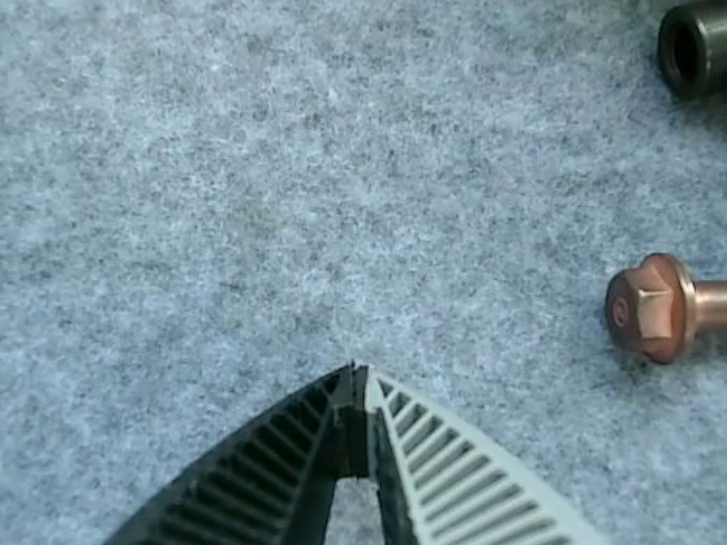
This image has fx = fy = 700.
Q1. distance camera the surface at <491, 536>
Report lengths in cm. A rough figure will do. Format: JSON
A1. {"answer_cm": 8}

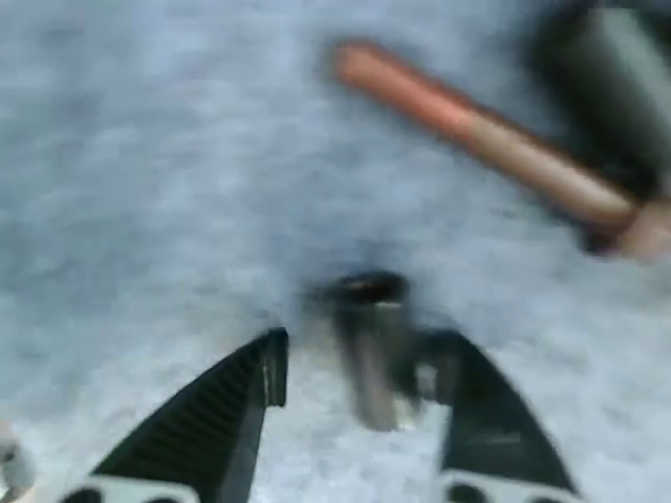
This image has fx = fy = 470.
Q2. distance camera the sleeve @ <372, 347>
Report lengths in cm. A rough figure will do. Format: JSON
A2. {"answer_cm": 11}

